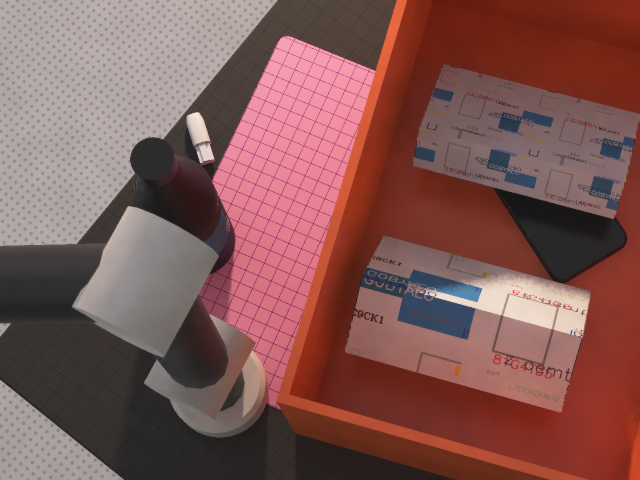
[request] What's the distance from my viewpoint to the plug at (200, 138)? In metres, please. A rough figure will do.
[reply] roughly 1.4 meters
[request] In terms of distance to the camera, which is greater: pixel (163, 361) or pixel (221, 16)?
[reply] pixel (221, 16)
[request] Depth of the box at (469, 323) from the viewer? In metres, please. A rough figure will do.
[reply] roughly 1.2 meters
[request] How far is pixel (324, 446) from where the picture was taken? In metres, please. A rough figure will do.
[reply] roughly 1.3 meters
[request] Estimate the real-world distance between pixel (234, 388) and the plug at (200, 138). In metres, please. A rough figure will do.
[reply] roughly 0.2 meters
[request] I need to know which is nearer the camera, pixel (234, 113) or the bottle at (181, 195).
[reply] the bottle at (181, 195)
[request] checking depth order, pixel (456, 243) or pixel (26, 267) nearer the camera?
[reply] pixel (26, 267)
